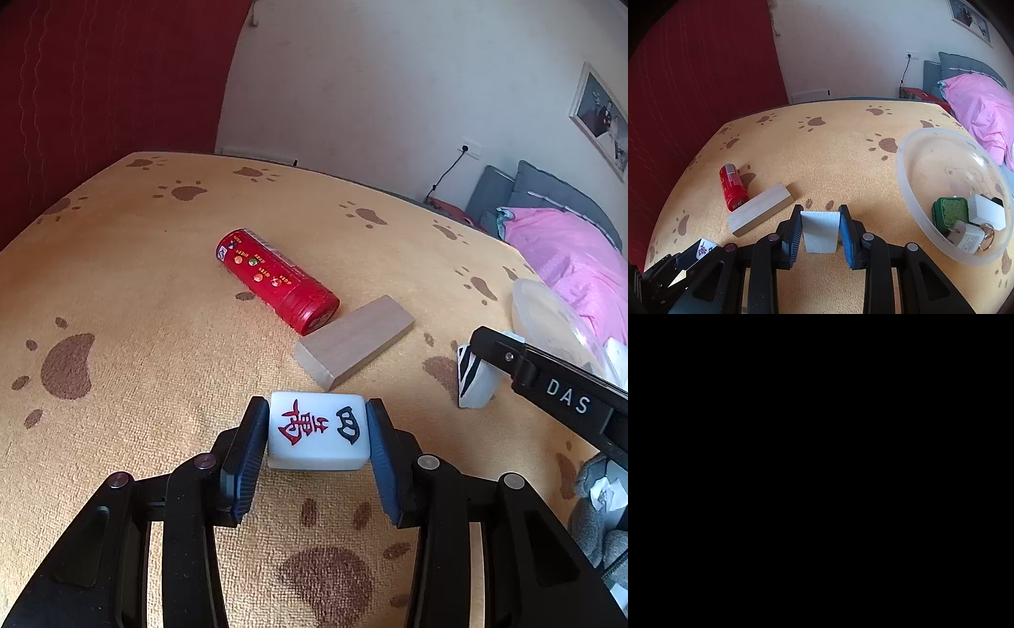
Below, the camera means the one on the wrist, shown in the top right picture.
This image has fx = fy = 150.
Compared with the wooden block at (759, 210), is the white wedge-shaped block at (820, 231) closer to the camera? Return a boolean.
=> true
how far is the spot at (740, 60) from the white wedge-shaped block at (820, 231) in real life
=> roughly 909 mm
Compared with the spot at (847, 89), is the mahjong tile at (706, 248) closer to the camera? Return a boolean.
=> true
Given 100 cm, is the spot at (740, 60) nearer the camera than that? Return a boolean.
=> true
